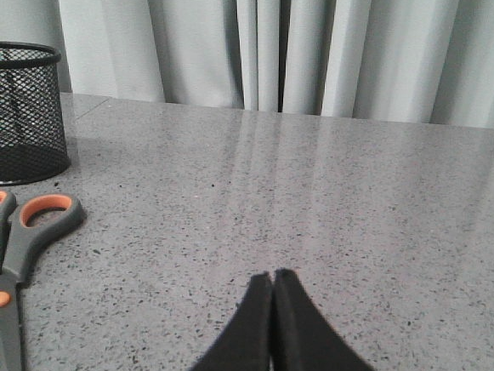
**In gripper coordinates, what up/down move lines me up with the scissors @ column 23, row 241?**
4.6 cm down

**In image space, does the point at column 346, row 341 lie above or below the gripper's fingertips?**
below

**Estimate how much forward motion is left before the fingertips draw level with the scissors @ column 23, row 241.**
12.8 cm

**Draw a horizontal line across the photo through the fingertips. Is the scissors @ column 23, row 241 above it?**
yes

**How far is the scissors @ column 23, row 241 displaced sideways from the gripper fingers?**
14.9 cm to the left

